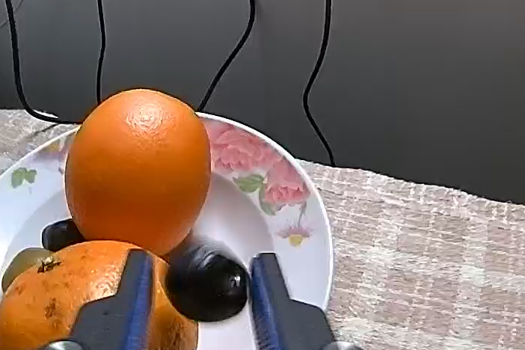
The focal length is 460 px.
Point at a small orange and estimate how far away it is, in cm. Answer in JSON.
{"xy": [137, 171], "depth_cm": 18.0}
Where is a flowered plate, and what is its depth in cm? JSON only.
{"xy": [265, 205], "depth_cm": 20.5}
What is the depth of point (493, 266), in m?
0.18
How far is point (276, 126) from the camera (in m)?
0.42
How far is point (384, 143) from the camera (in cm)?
37.4
